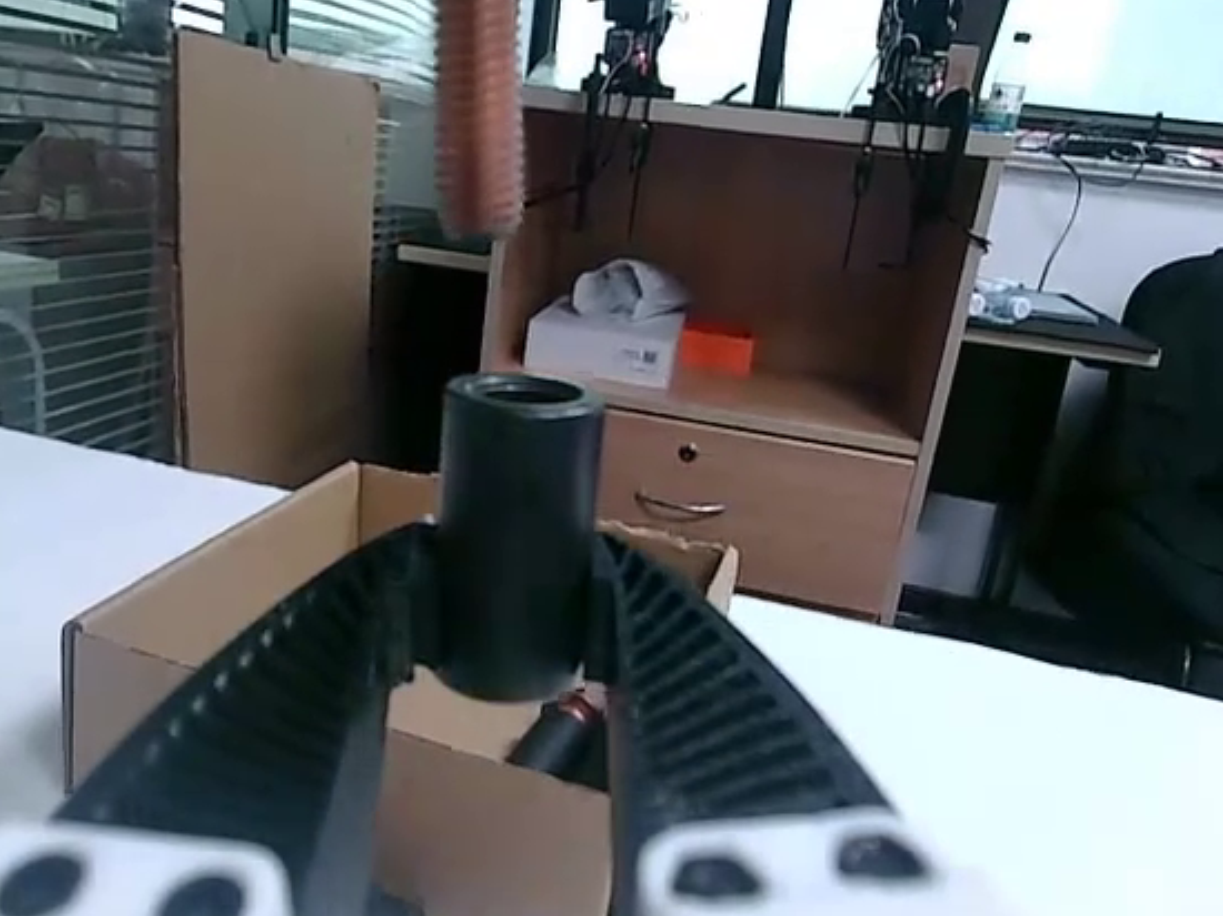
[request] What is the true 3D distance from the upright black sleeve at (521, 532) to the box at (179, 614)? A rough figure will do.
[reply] 8 in
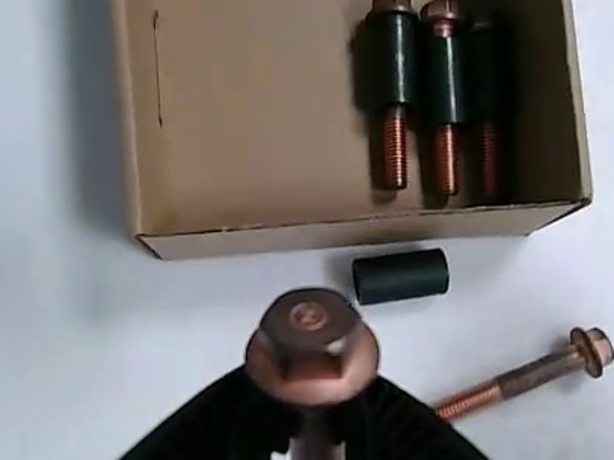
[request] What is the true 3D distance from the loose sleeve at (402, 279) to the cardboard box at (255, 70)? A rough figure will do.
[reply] 4 in
